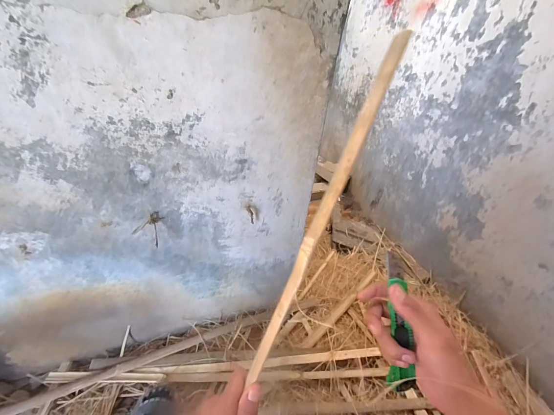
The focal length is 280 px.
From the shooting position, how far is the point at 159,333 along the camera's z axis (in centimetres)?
97.6

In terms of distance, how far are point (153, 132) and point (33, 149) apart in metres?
0.215

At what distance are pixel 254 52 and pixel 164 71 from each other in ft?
0.577

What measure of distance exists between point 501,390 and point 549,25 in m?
1.113

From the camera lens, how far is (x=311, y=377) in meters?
0.889

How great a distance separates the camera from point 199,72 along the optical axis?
54.2 cm

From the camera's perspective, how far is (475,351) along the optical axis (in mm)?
944

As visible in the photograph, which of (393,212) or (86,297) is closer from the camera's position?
(86,297)

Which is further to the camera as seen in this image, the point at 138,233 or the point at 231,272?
the point at 231,272

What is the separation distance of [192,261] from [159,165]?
32.5 centimetres

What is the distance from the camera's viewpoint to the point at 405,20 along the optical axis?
1.256 m

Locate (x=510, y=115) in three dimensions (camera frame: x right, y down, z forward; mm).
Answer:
(758, -299, 917)

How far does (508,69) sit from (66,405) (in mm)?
1699

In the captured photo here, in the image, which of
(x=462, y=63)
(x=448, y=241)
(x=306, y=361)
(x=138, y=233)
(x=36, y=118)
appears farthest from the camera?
(x=448, y=241)

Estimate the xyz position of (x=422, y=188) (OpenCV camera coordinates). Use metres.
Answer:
(0.662, -0.086, 1.282)

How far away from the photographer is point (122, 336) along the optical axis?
923 mm

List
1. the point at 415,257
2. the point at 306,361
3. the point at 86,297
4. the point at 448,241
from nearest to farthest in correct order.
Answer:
the point at 86,297 < the point at 306,361 < the point at 448,241 < the point at 415,257

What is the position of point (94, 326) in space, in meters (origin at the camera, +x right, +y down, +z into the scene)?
(-0.563, 0.368, 0.868)

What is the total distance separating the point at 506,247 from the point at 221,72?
3.523 feet

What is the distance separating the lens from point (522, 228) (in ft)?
3.034

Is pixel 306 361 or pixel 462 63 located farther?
pixel 462 63

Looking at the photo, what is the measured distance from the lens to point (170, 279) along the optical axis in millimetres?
853

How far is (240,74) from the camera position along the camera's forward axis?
569 mm
